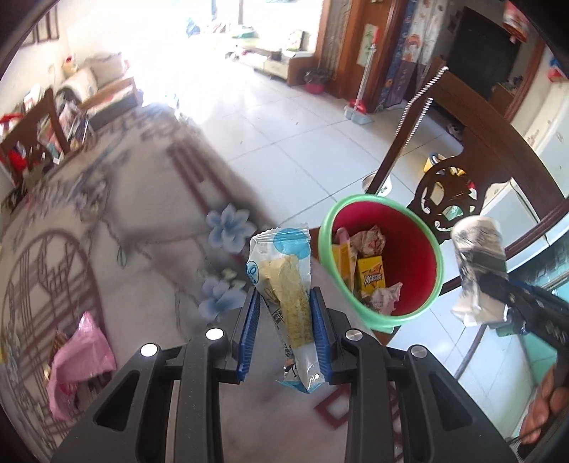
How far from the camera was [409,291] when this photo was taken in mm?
384

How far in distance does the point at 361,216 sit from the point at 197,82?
2818mm

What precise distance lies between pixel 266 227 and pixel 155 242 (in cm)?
14.0

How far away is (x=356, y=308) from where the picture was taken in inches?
11.31

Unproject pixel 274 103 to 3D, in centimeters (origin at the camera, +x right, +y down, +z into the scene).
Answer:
(-10.2, -129.1, 178.0)

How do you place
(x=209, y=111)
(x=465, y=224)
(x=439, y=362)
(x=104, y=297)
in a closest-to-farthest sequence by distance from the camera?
(x=439, y=362)
(x=465, y=224)
(x=104, y=297)
(x=209, y=111)

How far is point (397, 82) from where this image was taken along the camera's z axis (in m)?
1.65

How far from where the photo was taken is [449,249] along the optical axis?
114.7cm

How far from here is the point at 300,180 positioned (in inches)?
51.08

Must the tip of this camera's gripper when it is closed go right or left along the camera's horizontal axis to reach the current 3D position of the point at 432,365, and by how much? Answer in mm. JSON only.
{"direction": "right", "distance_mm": 51}

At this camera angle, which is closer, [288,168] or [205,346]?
[205,346]

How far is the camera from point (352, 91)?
1.79 meters

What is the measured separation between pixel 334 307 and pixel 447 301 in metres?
1.22

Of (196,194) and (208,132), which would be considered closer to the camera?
(196,194)

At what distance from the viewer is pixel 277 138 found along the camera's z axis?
149.2cm

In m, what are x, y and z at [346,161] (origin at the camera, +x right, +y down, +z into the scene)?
(0.431, -0.550, 1.423)

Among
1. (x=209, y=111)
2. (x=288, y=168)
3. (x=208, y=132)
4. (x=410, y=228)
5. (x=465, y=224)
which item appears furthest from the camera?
(x=209, y=111)

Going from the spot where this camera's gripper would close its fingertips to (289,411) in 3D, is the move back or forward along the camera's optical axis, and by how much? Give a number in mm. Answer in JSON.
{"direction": "forward", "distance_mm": 31}

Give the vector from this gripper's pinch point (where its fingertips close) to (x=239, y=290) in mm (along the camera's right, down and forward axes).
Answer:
(-46, 17, 86)

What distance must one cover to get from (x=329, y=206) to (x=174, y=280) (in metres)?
1.09

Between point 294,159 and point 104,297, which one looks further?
point 294,159

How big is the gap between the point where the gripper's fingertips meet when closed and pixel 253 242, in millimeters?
40

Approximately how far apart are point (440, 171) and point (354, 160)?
3.771 feet

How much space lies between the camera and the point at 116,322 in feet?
0.60

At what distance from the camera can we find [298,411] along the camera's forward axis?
161mm

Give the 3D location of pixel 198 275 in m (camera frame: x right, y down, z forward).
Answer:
(-0.093, 0.038, 0.221)

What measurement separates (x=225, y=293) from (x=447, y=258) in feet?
4.67
